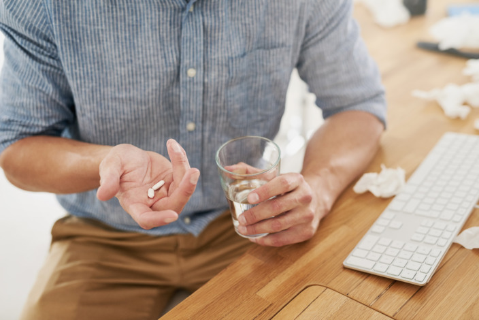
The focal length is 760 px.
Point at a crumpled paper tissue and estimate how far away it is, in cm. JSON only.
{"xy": [453, 98], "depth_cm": 127.6}
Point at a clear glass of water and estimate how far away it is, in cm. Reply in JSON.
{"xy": [245, 171], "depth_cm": 100.1}
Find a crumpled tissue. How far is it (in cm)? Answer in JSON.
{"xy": [382, 182], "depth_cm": 109.4}
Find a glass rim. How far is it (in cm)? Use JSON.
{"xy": [255, 173], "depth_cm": 99.4}
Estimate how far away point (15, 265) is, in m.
1.356
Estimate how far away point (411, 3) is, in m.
1.658
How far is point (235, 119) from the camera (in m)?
1.191
